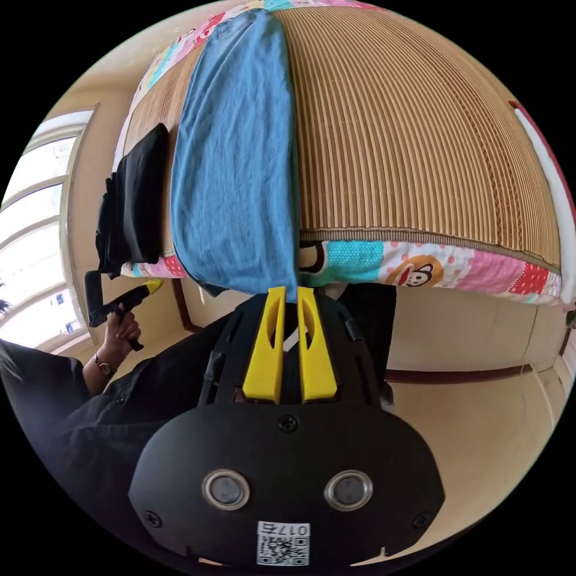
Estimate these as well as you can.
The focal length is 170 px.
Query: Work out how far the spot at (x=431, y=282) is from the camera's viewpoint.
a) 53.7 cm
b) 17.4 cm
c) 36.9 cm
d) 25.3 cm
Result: b) 17.4 cm
